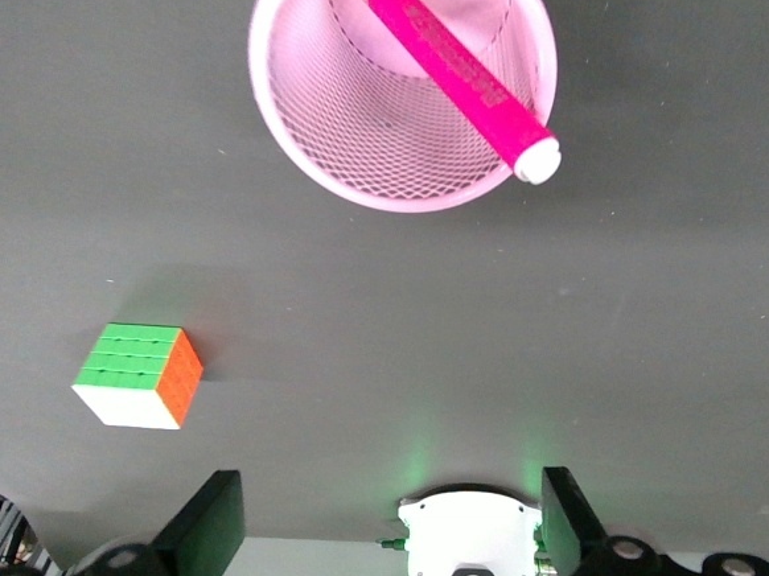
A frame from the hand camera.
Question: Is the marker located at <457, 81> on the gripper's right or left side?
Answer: Right!

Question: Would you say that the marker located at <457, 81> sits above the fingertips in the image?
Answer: Yes

